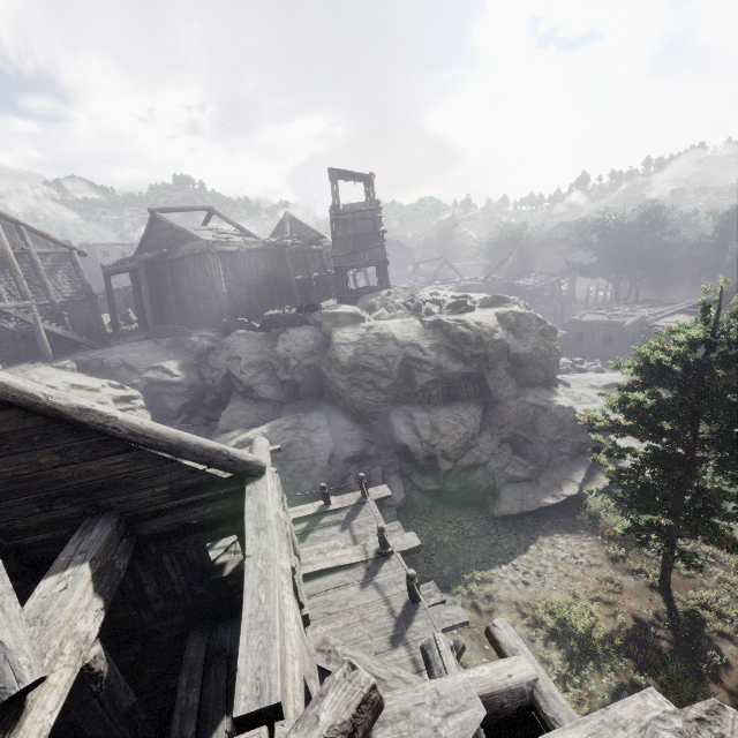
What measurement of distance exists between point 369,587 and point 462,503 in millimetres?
7286

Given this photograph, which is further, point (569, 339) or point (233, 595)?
point (569, 339)

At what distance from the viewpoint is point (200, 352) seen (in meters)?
22.9

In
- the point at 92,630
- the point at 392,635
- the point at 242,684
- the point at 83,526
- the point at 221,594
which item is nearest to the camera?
the point at 242,684

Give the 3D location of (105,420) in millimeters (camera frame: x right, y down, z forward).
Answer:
(-4114, 801, 5762)

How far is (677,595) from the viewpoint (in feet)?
32.9

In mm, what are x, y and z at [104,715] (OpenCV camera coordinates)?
(-3465, 4538, 4832)

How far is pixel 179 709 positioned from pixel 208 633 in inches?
54.1

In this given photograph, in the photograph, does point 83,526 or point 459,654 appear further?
point 459,654

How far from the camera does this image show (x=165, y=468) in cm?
631

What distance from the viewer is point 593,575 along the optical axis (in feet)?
35.4

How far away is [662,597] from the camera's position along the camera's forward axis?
999 cm

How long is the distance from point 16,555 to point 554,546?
44.0ft

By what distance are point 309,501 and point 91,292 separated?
21049 millimetres

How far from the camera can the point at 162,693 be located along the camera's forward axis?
7855mm

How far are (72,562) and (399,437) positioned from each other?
37.4 ft

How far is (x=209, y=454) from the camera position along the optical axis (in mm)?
6348

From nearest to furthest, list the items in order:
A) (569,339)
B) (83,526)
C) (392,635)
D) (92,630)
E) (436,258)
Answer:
(92,630)
(83,526)
(392,635)
(569,339)
(436,258)

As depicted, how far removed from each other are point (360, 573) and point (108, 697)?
466 cm

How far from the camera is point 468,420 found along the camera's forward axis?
49.1 ft

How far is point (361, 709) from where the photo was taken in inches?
107

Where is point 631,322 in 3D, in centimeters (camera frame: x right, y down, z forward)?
(2022, -360, 2844)

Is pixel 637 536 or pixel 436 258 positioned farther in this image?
pixel 436 258
